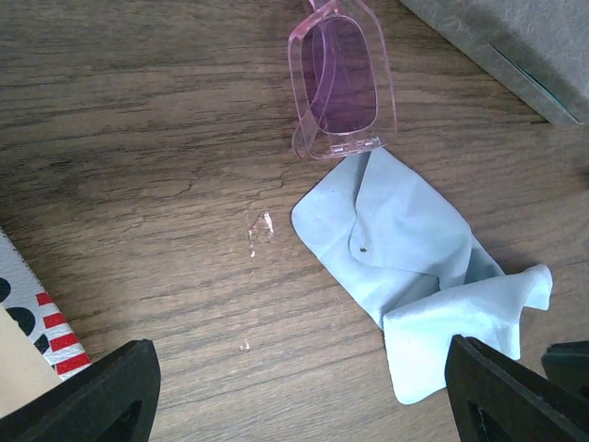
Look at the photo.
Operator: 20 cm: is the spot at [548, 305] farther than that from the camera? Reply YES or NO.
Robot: YES.
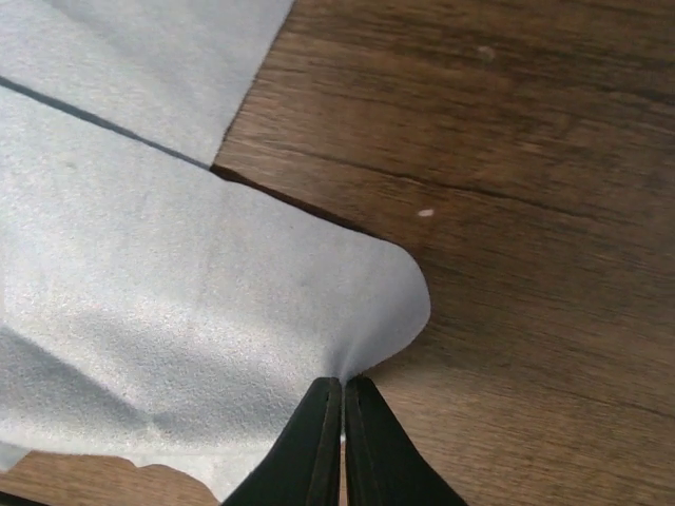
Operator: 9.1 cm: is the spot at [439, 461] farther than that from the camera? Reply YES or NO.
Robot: YES.
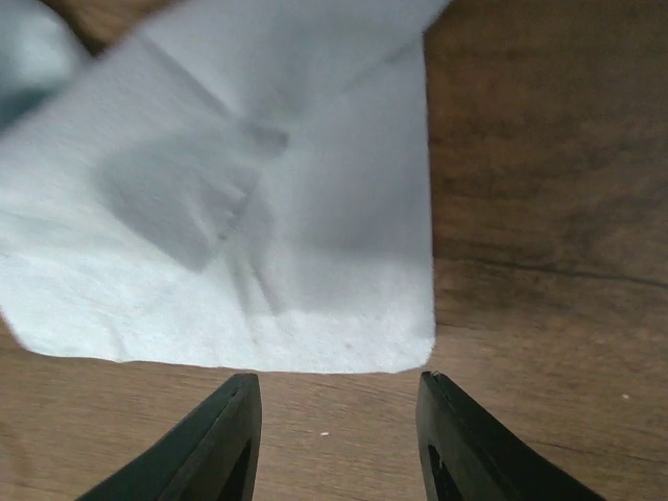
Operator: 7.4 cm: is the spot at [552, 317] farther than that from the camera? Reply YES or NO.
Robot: YES.
